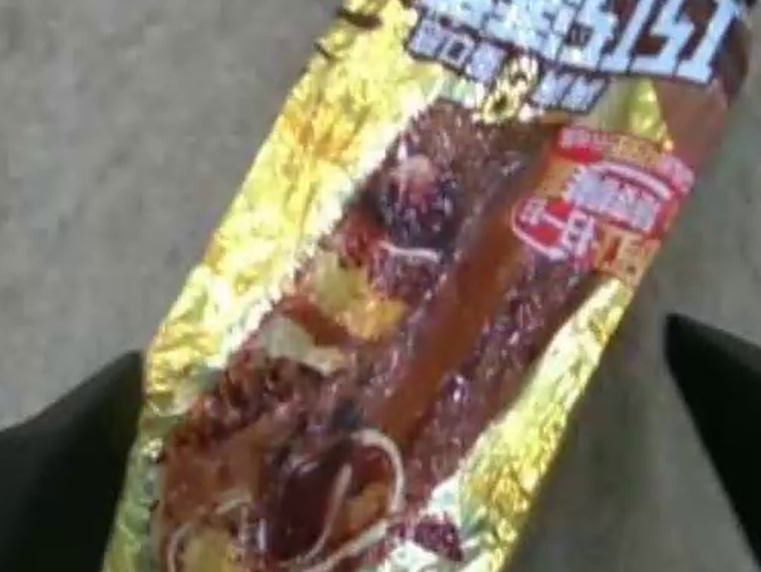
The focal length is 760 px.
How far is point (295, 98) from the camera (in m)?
0.149
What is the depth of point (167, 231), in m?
0.156
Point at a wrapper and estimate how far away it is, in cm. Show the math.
Location: (372, 363)
Endpoints: (192, 274), (556, 448)
Apparent size = √((556 - 192)² + (448 - 274)²) = 403 px
Physical size ≈ 7.0 cm
Depth = focal length · physical size / apparent size = 760 · 7.0 / 403 = 13.2 cm
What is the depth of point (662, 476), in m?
0.133
